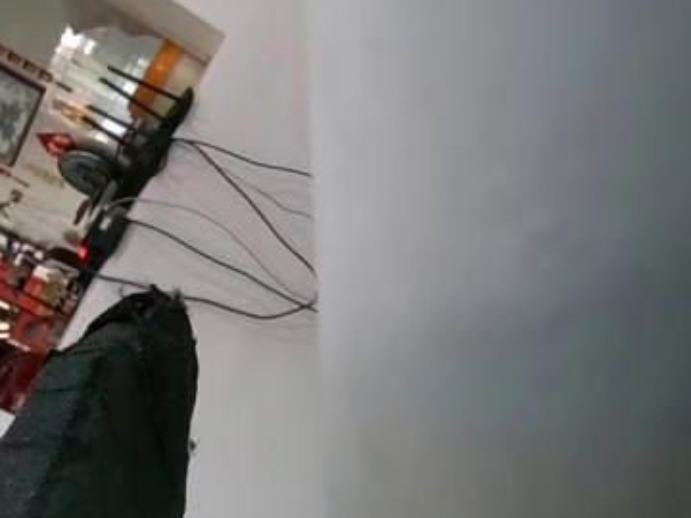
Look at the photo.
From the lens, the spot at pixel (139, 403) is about 8.5 centimetres away.
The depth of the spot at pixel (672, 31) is 6.3 centimetres.
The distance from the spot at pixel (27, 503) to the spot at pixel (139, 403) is 2.0 centimetres.
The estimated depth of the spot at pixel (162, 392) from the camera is 9.1 centimetres.
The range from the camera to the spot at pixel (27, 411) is 8.1 centimetres.
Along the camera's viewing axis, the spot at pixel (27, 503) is 6.6 centimetres out.
